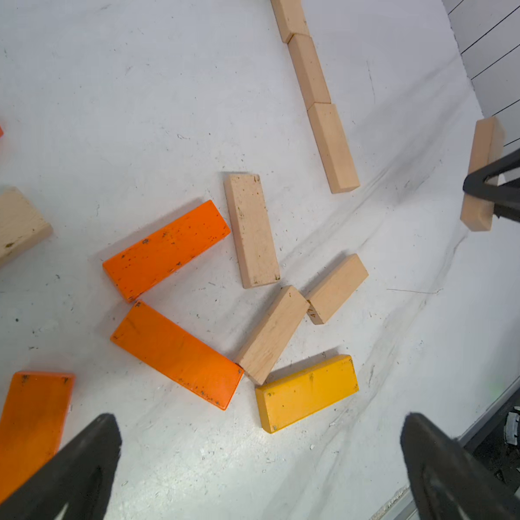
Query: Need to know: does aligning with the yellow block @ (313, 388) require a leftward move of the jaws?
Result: No
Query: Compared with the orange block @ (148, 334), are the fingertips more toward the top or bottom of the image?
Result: Bottom
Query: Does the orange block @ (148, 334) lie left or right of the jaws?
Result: left
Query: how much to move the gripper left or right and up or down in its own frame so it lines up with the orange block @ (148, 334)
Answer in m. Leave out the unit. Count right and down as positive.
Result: -0.066, 0.037
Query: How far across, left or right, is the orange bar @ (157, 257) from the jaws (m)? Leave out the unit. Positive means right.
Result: -0.064
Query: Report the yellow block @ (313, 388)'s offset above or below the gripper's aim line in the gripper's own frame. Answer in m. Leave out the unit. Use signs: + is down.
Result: 0.103
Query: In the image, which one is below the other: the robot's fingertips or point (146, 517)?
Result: Point (146, 517)
